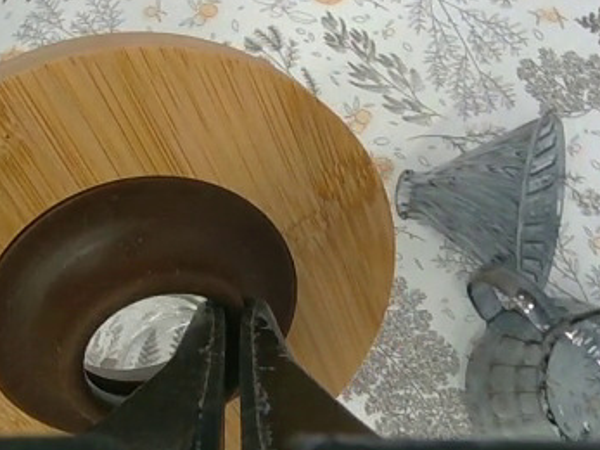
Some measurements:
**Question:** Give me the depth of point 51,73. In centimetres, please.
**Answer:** I'd estimate 11.5 centimetres.

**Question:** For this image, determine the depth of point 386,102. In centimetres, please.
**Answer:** Roughly 46.9 centimetres.

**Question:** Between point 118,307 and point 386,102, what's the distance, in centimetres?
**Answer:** 36.8 centimetres

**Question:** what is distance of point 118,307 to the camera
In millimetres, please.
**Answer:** 127 millimetres or so.

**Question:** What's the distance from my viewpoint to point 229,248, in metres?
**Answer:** About 0.136 metres from the camera.

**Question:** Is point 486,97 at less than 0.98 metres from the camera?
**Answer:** yes

